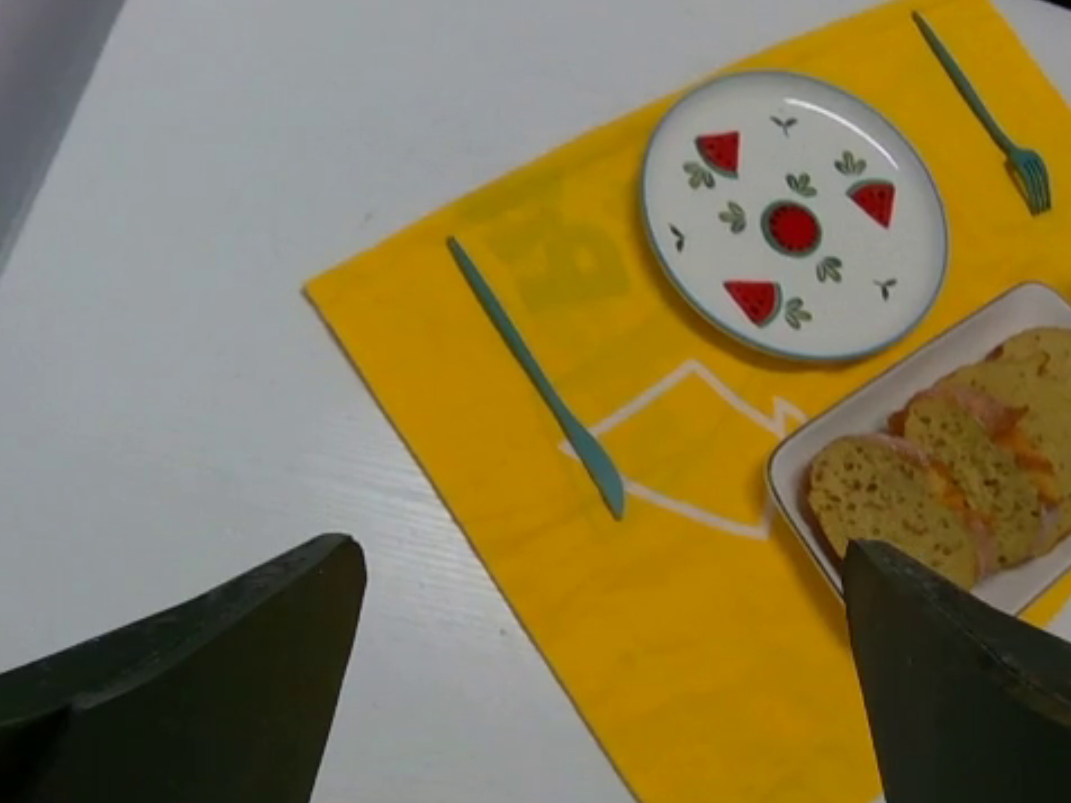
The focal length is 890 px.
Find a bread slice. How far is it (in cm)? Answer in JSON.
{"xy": [869, 484], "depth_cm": 47.5}
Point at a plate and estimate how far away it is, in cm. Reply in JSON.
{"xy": [795, 223], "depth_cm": 56.4}
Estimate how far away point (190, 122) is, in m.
0.499
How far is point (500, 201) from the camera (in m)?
0.526
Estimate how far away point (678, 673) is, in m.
0.469
